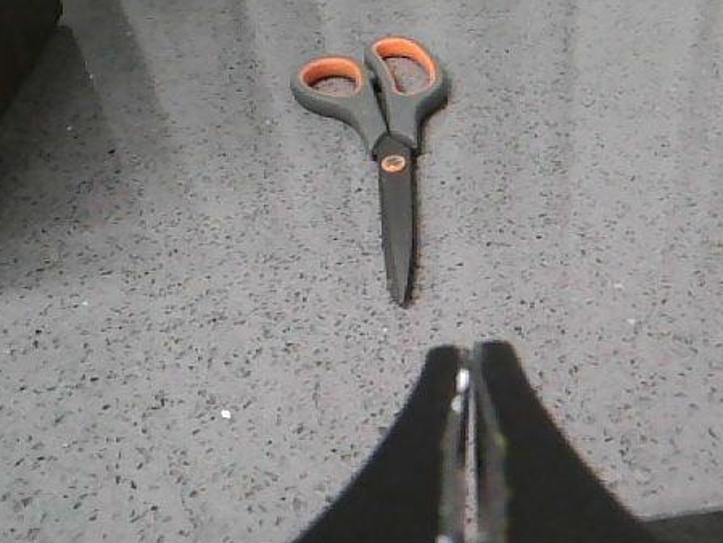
Looking at this frame, should the TCP go left to align with the scissors located at (x=388, y=105)? Return JSON. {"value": true}
What's the approach-axis offset to the scissors located at (x=388, y=105) from the fingertips? Measure in inches. Return JSON. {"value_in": 11.0}
